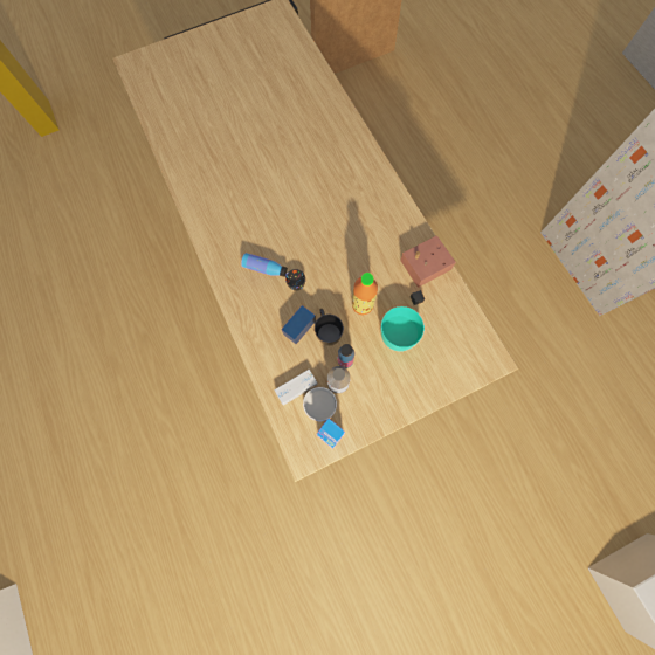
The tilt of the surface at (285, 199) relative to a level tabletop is 0 deg.
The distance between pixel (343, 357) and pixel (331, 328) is 14.9 cm.
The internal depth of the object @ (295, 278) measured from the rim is 2.1 cm.
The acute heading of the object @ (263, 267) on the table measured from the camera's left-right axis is 18 deg.
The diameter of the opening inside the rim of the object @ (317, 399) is 8.2 cm.
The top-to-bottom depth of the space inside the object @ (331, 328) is 6.2 cm.
